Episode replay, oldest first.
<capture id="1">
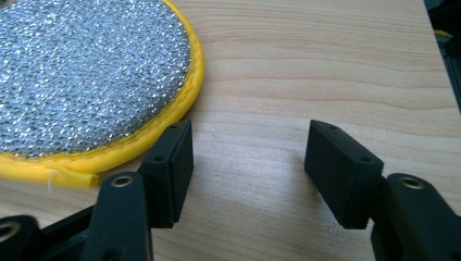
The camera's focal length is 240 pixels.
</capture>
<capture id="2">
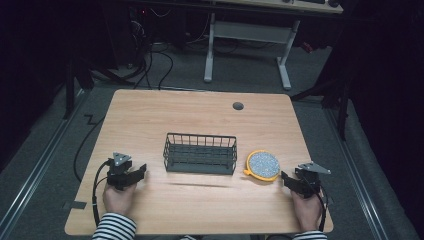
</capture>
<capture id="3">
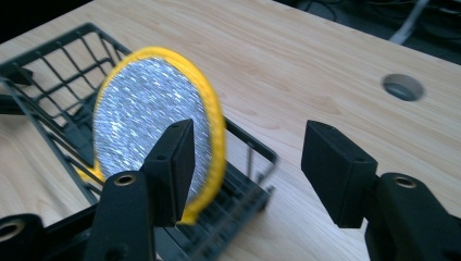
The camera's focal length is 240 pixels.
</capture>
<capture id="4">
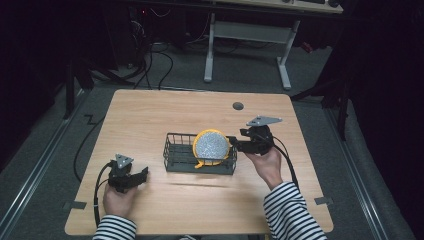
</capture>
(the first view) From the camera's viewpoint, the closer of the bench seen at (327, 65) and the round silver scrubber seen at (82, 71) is the round silver scrubber.
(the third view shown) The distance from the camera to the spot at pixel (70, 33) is 22 cm.
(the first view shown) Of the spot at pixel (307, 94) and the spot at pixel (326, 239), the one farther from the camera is the spot at pixel (307, 94).
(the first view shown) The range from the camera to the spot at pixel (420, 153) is 12 cm.
